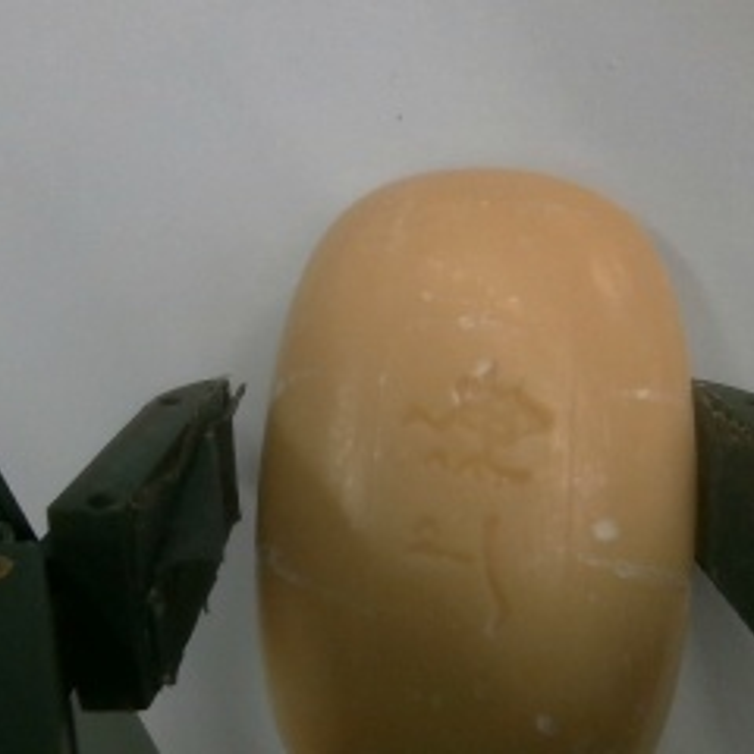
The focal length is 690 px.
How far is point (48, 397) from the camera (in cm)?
12.0
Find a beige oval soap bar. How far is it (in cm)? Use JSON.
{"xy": [479, 472], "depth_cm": 7.5}
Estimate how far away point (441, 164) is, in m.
0.116
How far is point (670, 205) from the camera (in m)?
0.111
